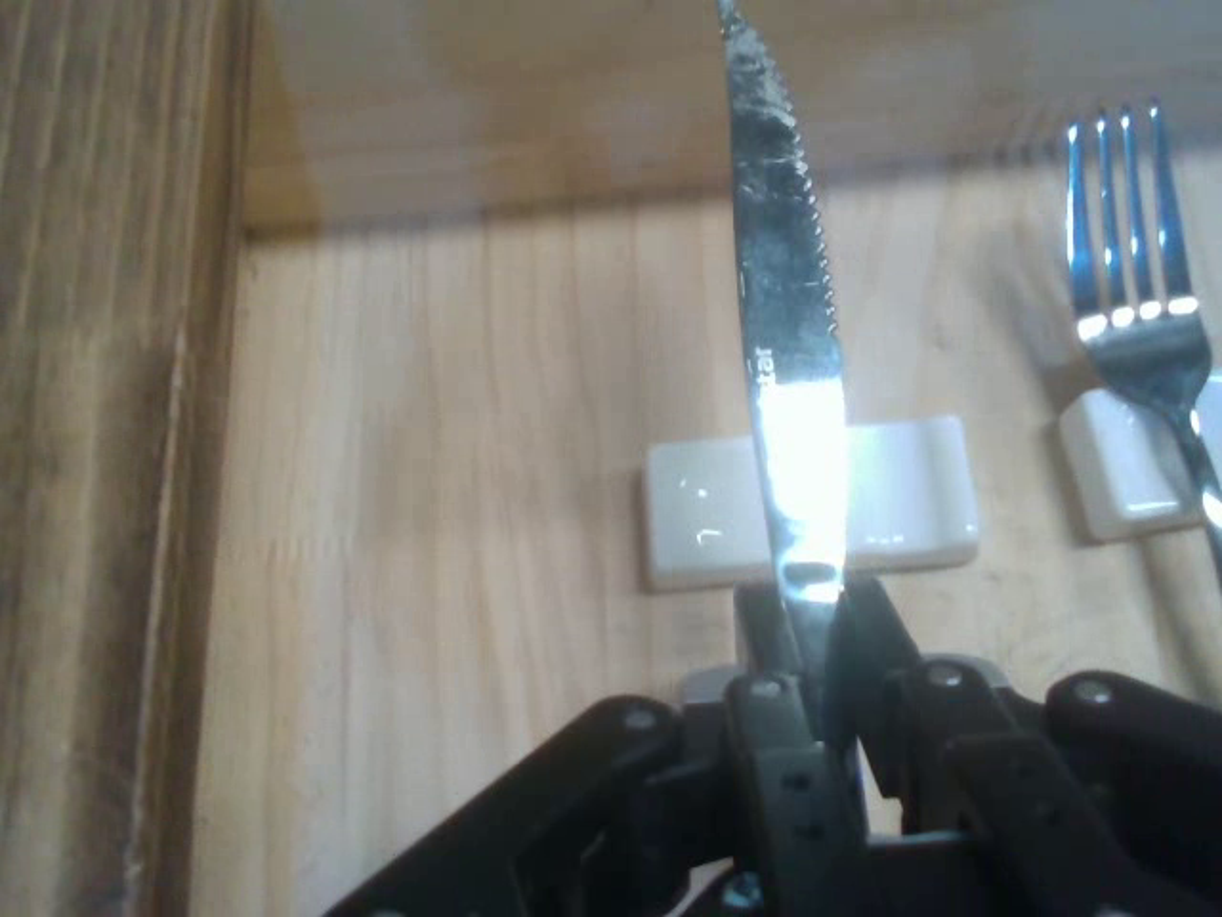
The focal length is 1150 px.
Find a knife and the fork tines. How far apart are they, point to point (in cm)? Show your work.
Knife: pixel (781, 323), depth ≈ 17.7 cm
Fork tines: pixel (1135, 245), depth ≈ 25.7 cm
Gap in the image plane ≈ 9.3 cm
Depth gap = 25.7 - 17.7 = 8.0 cm
Total distance = √(gap in the image plane² + depth gap²) = √(9.3² + 8.0²) = 12.3 cm
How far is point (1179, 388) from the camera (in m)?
0.26
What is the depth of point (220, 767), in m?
0.28
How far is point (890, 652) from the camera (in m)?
0.15
